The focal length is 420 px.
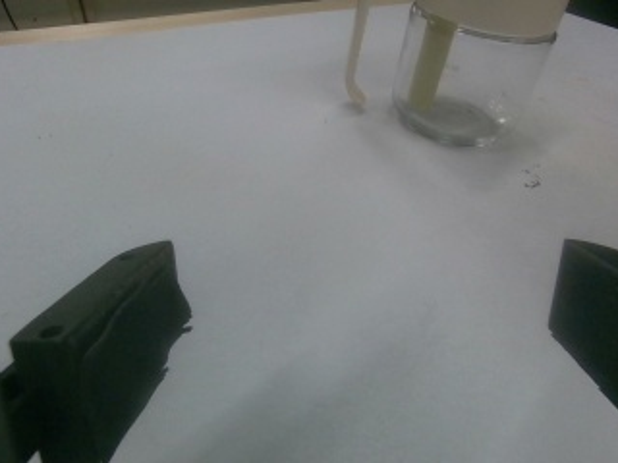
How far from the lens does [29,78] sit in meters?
0.278

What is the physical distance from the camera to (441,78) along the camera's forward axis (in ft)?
0.773

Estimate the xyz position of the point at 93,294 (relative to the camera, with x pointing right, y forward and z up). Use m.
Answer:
(-0.036, 0.072, -0.011)

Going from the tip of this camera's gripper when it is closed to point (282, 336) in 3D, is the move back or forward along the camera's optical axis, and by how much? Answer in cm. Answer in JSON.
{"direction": "forward", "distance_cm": 4.1}

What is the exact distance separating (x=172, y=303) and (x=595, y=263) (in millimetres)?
81

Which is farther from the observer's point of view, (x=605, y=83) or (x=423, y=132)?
(x=605, y=83)

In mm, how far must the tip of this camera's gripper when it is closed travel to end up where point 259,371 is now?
59

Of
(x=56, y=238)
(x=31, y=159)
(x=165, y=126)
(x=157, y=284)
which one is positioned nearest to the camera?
(x=157, y=284)

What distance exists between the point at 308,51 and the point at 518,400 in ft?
1.020

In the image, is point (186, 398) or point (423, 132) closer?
point (186, 398)

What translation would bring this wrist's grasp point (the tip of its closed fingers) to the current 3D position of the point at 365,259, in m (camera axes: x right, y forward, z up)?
(0.012, 0.073, -0.005)

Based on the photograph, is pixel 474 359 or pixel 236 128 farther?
pixel 236 128

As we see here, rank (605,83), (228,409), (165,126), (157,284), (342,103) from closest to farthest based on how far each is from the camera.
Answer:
(157,284) < (228,409) < (165,126) < (342,103) < (605,83)

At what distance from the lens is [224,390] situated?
0.138 m

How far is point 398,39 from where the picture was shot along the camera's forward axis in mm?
402

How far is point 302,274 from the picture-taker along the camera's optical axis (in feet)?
0.577

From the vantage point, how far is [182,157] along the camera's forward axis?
22.9 cm

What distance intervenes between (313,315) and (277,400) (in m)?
0.036

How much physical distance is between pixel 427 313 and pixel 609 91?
33.0 centimetres

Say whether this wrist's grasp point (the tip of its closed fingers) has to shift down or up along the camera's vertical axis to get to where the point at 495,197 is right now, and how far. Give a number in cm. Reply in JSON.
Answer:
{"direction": "up", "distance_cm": 2.6}

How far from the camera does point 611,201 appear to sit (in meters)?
0.235

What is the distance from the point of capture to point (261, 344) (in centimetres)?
15.1

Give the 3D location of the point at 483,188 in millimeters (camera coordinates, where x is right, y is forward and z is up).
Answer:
(99, 233, 25)

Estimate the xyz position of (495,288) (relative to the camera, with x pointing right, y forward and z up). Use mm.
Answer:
(81, 179, -25)

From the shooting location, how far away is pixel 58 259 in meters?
0.172

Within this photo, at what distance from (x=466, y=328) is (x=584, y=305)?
3.80 inches

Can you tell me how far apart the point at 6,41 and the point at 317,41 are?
0.266 metres
